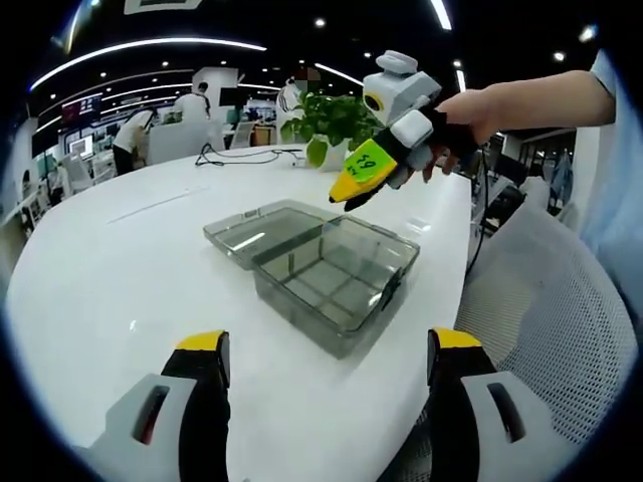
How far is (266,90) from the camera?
4.17 m

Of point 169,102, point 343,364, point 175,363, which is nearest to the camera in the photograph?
point 175,363

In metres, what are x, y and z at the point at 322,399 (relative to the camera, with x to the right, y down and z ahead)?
(-0.004, 0.119, 0.125)

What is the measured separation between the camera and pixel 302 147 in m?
1.16

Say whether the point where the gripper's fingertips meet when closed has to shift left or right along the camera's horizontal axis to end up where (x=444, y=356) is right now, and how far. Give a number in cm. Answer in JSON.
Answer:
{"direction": "right", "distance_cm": 5.1}

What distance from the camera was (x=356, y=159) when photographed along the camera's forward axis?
17.8 centimetres

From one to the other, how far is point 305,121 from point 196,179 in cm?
39.3

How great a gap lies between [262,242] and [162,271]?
14.2 centimetres

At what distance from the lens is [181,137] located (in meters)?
0.82

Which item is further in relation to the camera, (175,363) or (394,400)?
(394,400)

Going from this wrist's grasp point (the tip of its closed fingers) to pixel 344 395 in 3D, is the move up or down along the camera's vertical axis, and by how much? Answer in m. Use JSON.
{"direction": "down", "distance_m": 0.059}

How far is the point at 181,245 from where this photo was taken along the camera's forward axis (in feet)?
0.84

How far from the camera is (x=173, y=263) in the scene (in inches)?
8.78

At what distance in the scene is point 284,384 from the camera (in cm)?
13.2

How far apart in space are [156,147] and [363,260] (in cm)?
110.6

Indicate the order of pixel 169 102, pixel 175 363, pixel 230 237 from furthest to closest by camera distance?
1. pixel 169 102
2. pixel 230 237
3. pixel 175 363

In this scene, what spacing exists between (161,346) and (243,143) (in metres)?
3.06

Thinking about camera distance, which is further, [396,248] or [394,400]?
[396,248]

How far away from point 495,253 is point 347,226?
25.2 centimetres

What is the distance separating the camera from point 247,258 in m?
0.21

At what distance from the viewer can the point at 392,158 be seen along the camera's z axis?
166mm

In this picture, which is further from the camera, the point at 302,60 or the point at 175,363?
the point at 302,60

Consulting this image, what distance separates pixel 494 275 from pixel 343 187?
253 mm

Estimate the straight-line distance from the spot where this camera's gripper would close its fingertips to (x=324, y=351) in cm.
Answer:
6.0

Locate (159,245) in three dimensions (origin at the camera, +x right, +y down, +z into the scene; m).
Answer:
(-0.253, 0.009, 0.247)

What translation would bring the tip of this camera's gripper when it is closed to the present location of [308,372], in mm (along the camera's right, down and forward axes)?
(-18, 46, 28)

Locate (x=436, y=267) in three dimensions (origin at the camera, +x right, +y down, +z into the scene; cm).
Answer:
(16.7, 4.2, 29.0)
